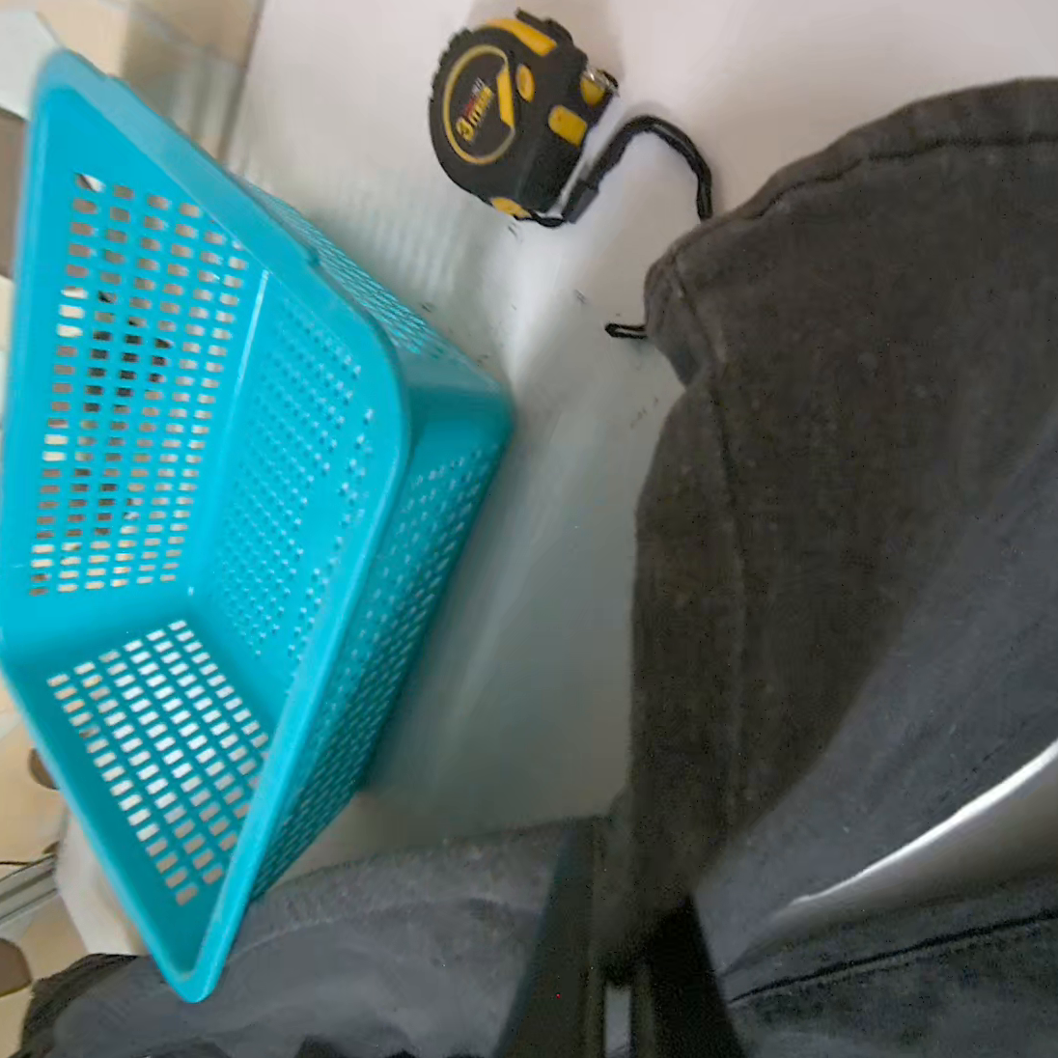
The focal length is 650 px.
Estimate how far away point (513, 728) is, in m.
0.316
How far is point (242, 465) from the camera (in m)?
0.408
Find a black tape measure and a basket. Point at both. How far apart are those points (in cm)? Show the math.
Black tape measure: at (518, 105), depth ~ 23.6 cm
Basket: at (255, 439), depth ~ 39.8 cm
Offset across the image ~ 21.1 cm
Depth offset = 39.8 - 23.6 = 16.2 cm
Total distance = sqrt(offset across the image**2 + depth offset**2) = sqrt(21.1**2 + 16.2**2) = 26.6 cm
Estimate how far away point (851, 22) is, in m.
0.208
